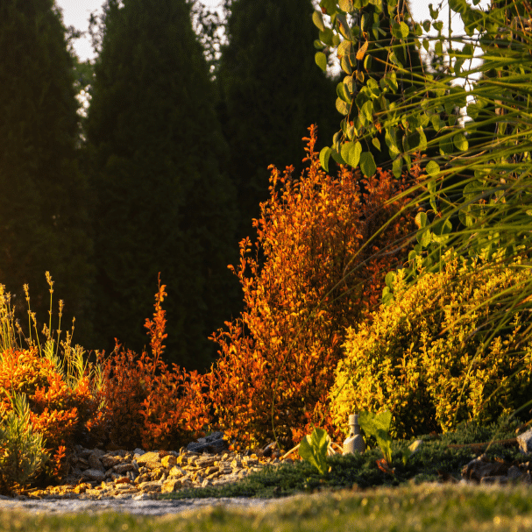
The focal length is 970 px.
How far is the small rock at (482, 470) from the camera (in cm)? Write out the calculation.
Edge pixels: (461, 475), (507, 465)
True size: about 21.0 cm
Apparent size = sqrt((507 - 461)^2 + (475 - 465)^2) = 47 px
Distance from the camera = focal length * true size / apparent size = 970 * 21.0 / 47 = 433.4 cm
